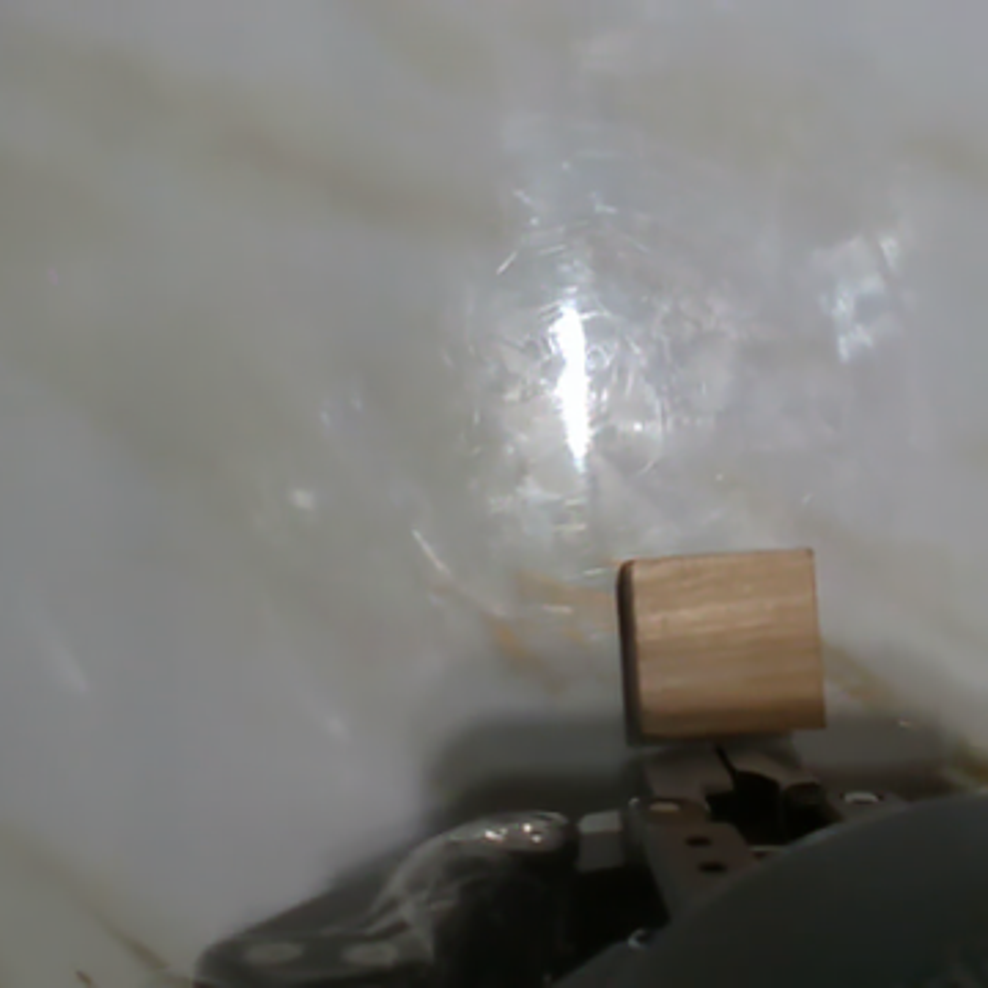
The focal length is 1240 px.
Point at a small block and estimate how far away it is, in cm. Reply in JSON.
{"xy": [720, 627], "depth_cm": 20.4}
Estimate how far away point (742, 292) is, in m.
0.23
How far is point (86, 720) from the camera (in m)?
0.24
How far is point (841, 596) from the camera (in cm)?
23.2
